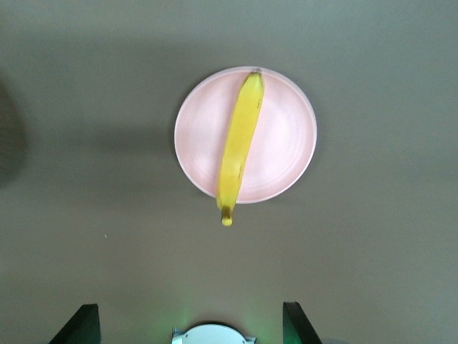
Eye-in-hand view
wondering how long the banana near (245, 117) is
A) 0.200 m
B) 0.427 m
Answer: A
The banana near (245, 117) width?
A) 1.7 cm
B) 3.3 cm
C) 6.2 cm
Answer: B
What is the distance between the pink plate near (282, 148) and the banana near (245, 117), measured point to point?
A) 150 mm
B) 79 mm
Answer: B
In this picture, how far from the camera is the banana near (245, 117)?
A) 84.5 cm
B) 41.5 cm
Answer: B
